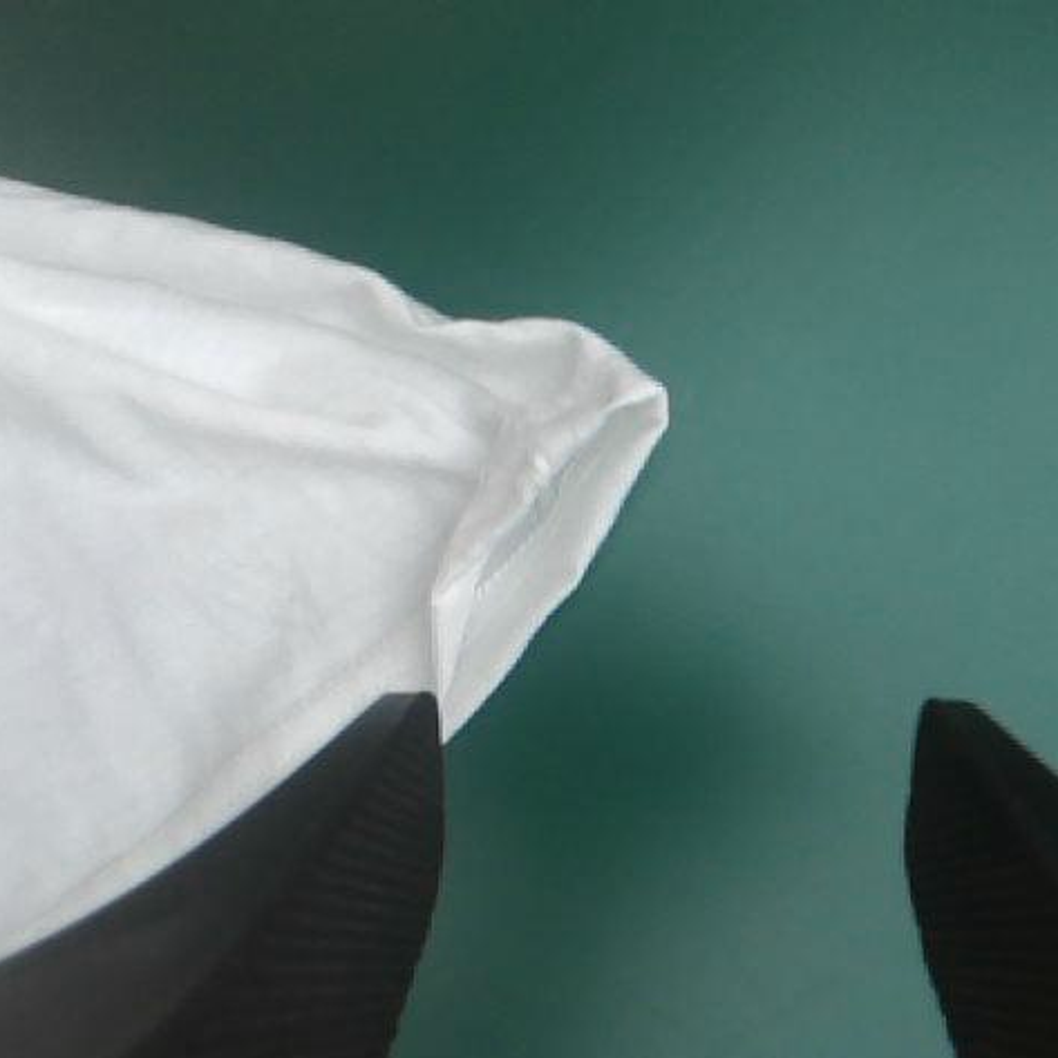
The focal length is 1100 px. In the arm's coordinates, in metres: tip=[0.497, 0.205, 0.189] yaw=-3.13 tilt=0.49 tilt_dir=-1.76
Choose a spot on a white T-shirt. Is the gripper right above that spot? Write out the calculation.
White T-shirt: pixel (269, 493)
Spot straight below the gripper: (618, 706)
Offset right in the image ≈ -0.068 m
Offset up in the image ≈ 0.040 m
Image right, in the arm's axes = (cos(yaw), sin(yaw)) = (cos(-3.13), sin(-3.13)) = (-1.000, -0.012)
Image up, in the arm's axes = (-sin(yaw), cos(yaw)) = (0.012, -1.000)
Move = offset right * image right + offset up * image up = -0.068 * (-1.000, -0.012) + 0.040 * (0.012, -1.000) = (0.068, -0.039) m
Target = tip + move = (0.497, 0.205) + (0.068, -0.039) = (0.565, 0.166) m
Distance to move = sqrt(0.068^2 + (-0.039)^2) = 0.078 m
Lined up (within 0.02 m)? 0.078 >= 0.02, so no
